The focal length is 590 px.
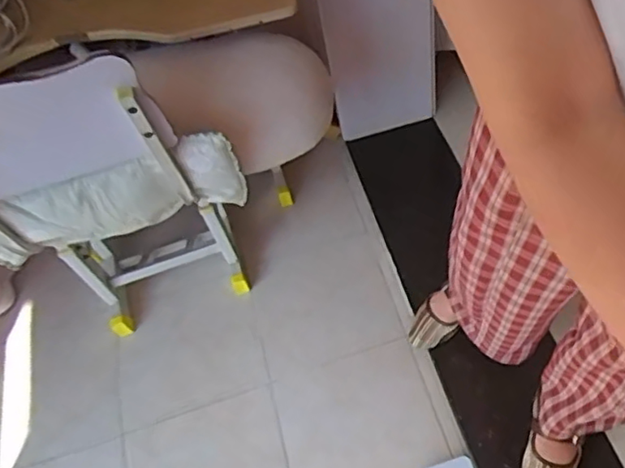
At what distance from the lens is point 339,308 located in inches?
52.74

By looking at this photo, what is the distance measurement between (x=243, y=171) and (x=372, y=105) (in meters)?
0.499

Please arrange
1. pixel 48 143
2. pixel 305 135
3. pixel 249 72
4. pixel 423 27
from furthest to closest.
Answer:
pixel 423 27 → pixel 305 135 → pixel 249 72 → pixel 48 143

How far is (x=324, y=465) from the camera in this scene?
1.154 m

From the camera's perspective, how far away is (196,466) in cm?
119.5

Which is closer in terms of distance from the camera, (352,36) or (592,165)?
(592,165)

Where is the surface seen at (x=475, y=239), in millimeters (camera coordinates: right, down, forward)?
(206, 7, 715)

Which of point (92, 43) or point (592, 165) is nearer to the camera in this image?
point (592, 165)

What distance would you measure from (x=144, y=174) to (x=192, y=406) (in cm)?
52.8

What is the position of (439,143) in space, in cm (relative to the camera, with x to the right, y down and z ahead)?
(34.7, -24.4, 155.3)

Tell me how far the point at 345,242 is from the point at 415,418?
1.488ft

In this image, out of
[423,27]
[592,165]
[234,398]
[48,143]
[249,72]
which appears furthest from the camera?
[423,27]

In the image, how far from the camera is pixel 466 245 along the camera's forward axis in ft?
2.432

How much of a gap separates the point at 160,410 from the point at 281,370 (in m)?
0.246

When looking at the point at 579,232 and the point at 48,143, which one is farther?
the point at 48,143

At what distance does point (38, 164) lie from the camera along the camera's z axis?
3.069 feet

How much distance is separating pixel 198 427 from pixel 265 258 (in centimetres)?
39.9

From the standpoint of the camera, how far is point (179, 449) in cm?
121.9

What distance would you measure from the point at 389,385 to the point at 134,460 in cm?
50.5

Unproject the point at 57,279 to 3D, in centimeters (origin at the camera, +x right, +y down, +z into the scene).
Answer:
(-57.2, 10.3, 149.8)

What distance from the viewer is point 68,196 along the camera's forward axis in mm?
1001

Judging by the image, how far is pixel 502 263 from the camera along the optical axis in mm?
715

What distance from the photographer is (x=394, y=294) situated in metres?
1.316
